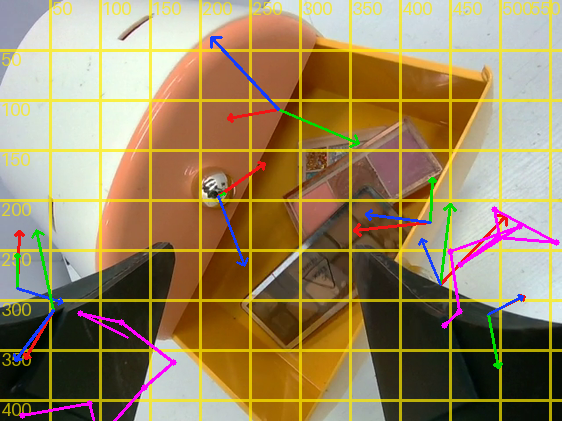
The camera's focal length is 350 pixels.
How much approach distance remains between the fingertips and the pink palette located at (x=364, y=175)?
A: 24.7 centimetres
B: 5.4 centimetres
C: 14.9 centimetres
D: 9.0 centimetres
D

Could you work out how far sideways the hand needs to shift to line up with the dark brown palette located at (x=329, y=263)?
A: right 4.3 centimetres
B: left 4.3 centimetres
A

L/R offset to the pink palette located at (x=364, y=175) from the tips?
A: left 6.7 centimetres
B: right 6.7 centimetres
B

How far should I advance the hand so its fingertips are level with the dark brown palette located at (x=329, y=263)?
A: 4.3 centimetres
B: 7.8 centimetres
A

